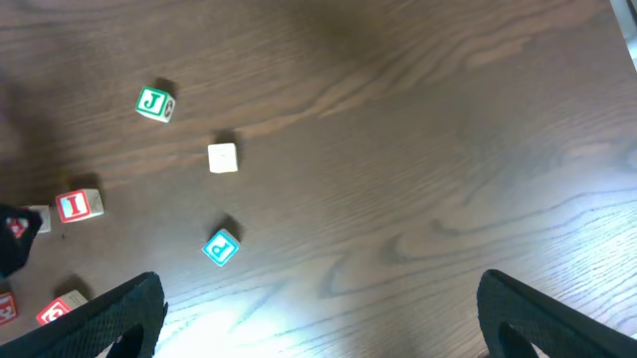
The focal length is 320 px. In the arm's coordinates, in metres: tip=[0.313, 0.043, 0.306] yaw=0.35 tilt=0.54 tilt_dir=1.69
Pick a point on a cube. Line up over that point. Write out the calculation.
Cube: at (222, 247)
Where the gripper would land: (282, 229)
Offset right in the image: about -0.068 m
Offset up in the image: about -0.018 m
Image right, in the arm's axes = (cos(yaw), sin(yaw)) = (cos(0.35), sin(0.35)) = (0.939, 0.343)
Image up, in the arm's axes = (-sin(yaw), cos(yaw)) = (-0.343, 0.939)
Move = offset right * image right + offset up * image up = -0.068 * (0.939, 0.343) + (-0.018) * (-0.343, 0.939) = (-0.058, -0.040) m
Target = tip + move = (0.313, 0.043) + (-0.058, -0.040) = (0.255, 0.003) m
Length of the move = sqrt((-0.058)^2 + (-0.040)^2) = 0.070 m
Lined up to begin with (within 0.02 m)? 0.070 >= 0.02, so no
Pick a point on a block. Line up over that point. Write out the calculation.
Block: at (155, 102)
Where the gripper would land: (282, 229)
Offset right in the image: about -0.147 m
Offset up in the image: about 0.145 m
Image right, in the arm's axes = (cos(yaw), sin(yaw)) = (cos(0.35), sin(0.35)) = (0.939, 0.343)
Image up, in the arm's axes = (-sin(yaw), cos(yaw)) = (-0.343, 0.939)
Move = offset right * image right + offset up * image up = -0.147 * (0.939, 0.343) + 0.145 * (-0.343, 0.939) = (-0.188, 0.086) m
Target = tip + move = (0.313, 0.043) + (-0.188, 0.086) = (0.125, 0.129) m
Length of the move = sqrt((-0.188)^2 + 0.086^2) = 0.207 m
Lined up to begin with (within 0.02 m)? 0.207 >= 0.02, so no
